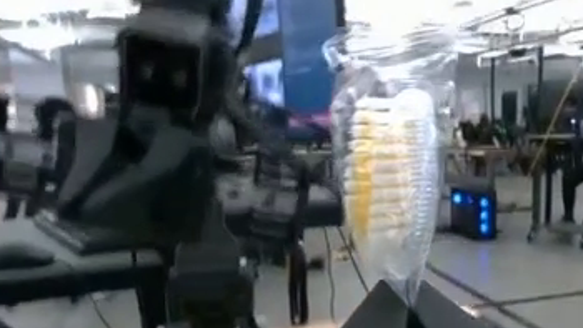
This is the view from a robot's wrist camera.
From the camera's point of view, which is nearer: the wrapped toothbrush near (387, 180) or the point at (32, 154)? The wrapped toothbrush near (387, 180).
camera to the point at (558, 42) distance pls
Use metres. ~5.00m.
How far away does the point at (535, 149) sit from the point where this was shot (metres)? ~4.68m.
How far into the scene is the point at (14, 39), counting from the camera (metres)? ~4.88m.
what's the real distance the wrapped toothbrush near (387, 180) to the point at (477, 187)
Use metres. ~4.98m.
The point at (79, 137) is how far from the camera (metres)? ~0.28m.
